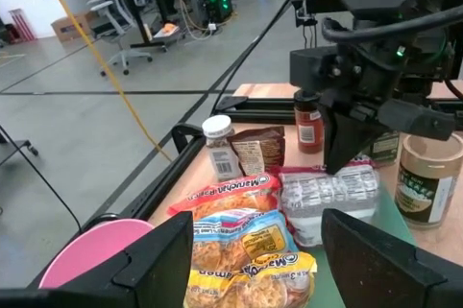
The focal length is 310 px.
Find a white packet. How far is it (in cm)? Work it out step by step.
Pixel: (329, 196)
Edge pixels: (282, 209), (377, 200)
Size in the image = √((377 − 282)² + (209 − 200)²) = 95 px
Physical size ≈ 10.3 cm
Depth = focal length × physical size ÷ size in the image = 310 × 10.3 ÷ 95 = 33.6 cm
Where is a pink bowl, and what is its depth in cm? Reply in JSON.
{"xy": [93, 254], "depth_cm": 39.9}
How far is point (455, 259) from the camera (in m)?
0.339
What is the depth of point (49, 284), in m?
0.359
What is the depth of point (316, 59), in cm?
27.0
